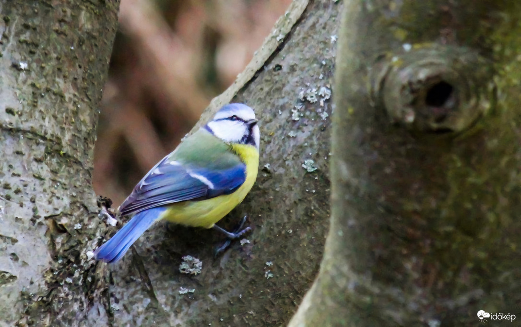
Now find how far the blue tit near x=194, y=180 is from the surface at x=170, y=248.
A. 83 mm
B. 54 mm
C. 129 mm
B
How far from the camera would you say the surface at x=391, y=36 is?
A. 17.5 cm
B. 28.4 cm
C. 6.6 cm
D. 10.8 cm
A
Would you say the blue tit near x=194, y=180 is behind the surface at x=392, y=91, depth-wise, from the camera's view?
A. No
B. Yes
B
